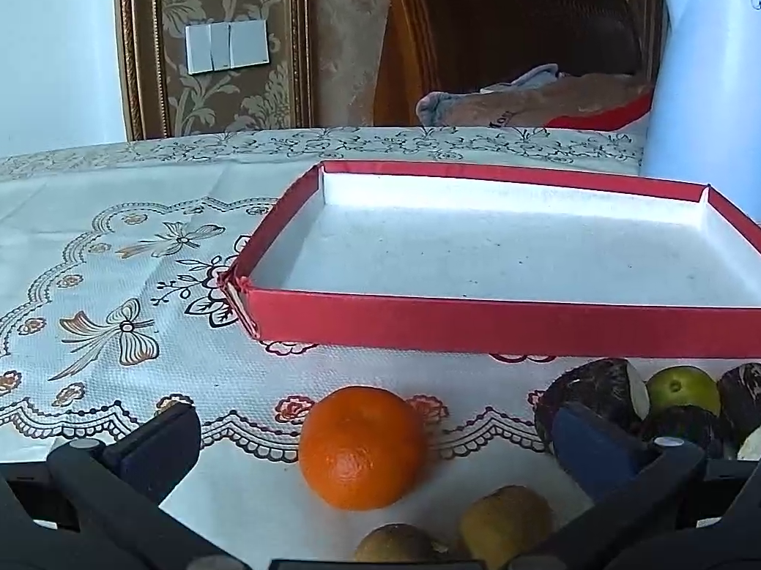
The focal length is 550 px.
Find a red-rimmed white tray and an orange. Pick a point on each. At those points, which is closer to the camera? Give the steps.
Red-rimmed white tray: pixel (376, 254), depth ≈ 34.8 cm
Orange: pixel (365, 445), depth ≈ 16.6 cm
Comparison: 16.6 < 34.8
Closer: orange
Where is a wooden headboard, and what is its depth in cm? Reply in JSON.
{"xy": [470, 23], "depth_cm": 135.7}
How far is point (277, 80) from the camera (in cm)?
106.0
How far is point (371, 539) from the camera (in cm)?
14.3
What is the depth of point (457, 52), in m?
1.320
